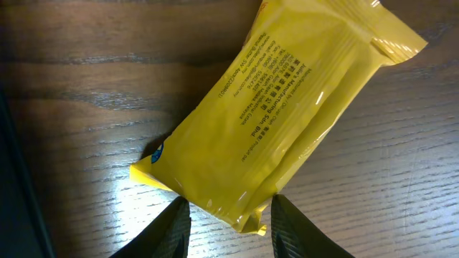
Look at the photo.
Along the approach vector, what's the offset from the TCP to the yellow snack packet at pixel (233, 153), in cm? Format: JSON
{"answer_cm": 0.7}
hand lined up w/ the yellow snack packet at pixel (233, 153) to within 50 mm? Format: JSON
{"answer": true}
